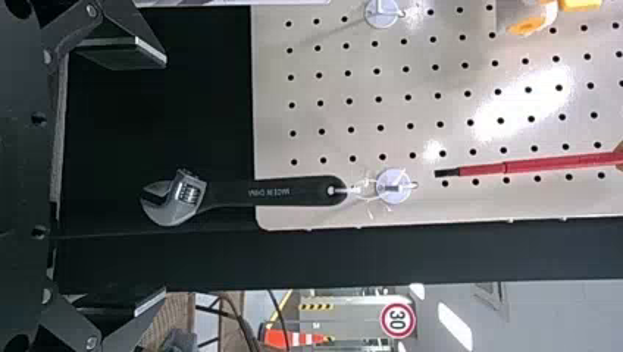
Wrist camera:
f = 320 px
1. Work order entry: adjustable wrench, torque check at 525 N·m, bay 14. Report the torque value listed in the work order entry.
525 N·m
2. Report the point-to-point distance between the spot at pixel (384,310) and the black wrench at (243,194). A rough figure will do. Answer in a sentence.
The Euclidean distance from the spot at pixel (384,310) to the black wrench at (243,194) measures 4.48 m.
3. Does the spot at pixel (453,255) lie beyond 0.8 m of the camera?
nope
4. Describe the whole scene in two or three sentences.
An adjustable wrench with a dark handle hangs from a hook on a pale perforated board, and a tool with a red shaft and dark tip is at the right. Round hook mounts are fixed to the board, and something yellow and orange is at its top edge. In the background are a round sign reading 30, an orange and white object and some cables.
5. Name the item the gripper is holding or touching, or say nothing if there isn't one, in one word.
Nothing
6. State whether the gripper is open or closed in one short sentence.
The gripper is open.
